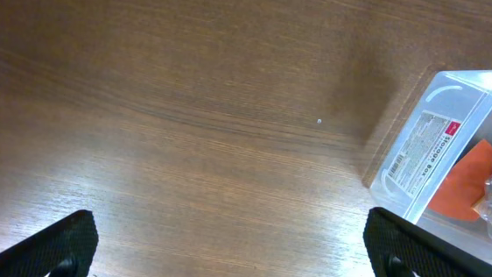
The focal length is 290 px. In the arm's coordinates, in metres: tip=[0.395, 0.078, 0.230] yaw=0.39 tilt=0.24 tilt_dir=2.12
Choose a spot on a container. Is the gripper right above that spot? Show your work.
Container: at (460, 115)
Spot straight below the gripper: (240, 107)
Error right in the picture ~ 0.193 m
Error up in the picture ~ 0.009 m, ignoring height (the point only appears below the landing spot because of the viewpoint)
Picture right, in the arm's axes = (cos(yaw), sin(yaw)) = (cos(0.39), sin(0.39)) = (0.925, 0.380)
Picture up, in the arm's axes = (-sin(yaw), cos(yaw)) = (-0.380, 0.925)
Move = error right * picture right + error up * picture up = 0.193 * (0.925, 0.380) + 0.009 * (-0.380, 0.925) = (0.175, 0.082) m
Target = tip + move = (0.395, 0.078) + (0.175, 0.082) = (0.570, 0.160) m
Length of the move = sqrt(0.175**2 + 0.082**2) = 0.193 m
Lined up (within 0.02 m)? 0.193 >= 0.02, so no
